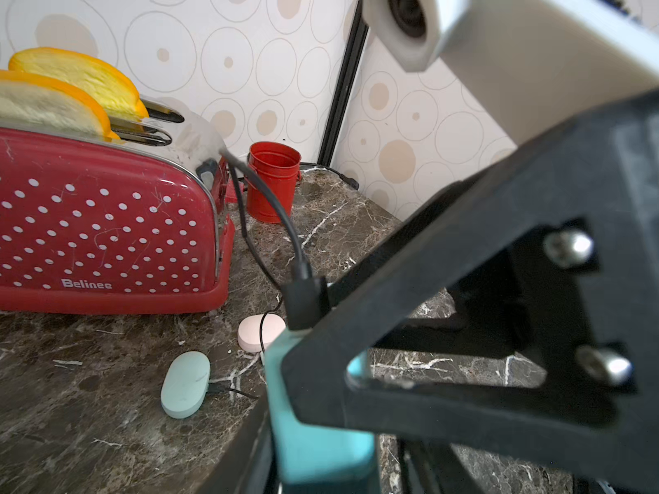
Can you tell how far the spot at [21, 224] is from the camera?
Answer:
25.3 cm
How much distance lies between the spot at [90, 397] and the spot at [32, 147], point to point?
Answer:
22.1 cm
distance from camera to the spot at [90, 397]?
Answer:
28.1 cm
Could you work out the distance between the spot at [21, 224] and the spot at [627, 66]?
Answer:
39.1 cm
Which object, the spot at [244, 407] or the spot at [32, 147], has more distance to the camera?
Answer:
the spot at [244, 407]
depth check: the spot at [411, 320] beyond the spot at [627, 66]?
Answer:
yes
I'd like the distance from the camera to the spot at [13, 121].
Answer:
23.2 cm
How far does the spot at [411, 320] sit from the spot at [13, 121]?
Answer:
33.8 cm
